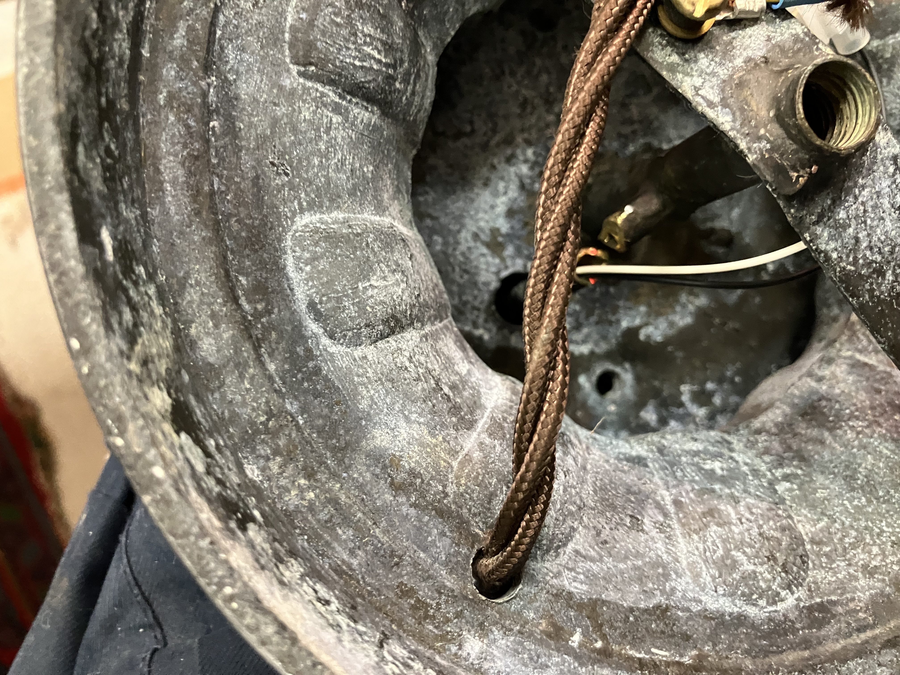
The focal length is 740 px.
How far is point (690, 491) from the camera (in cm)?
13.3
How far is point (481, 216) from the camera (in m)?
0.191
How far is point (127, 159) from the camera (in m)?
0.104
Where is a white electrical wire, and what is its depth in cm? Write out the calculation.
Pixel: (688, 268)
Endpoints: (577, 273), (805, 246)
Size in the image = √((805 - 577)² + (273 - 246)²) = 230 px
True size ≈ 5.1 cm
Depth = focal length × true size / size in the image = 740 × 5.1 / 230 = 16.4 cm
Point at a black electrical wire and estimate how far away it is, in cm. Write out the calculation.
Pixel: (709, 281)
Endpoints: (590, 279), (819, 268)
Size in the image = √((819 - 590)² + (279 - 268)²) = 229 px
True size ≈ 5.3 cm
Depth = focal length × true size / size in the image = 740 × 5.3 / 229 = 17.1 cm
